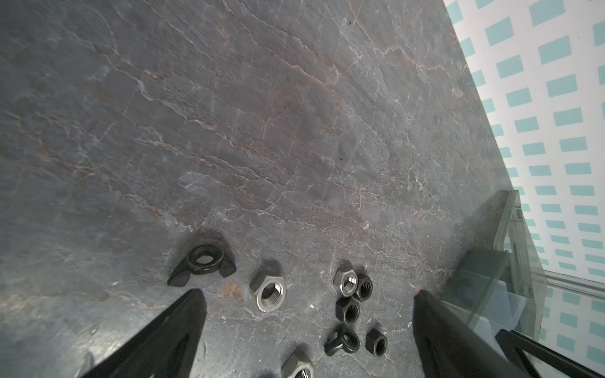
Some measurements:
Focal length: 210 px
How far must the jaws travel forward to reach the level of the silver nut located at (269, 293)? -> 48 mm
Is the gripper lined up with the silver nut located at (269, 293) to within 26 mm? (Y/N) -> N
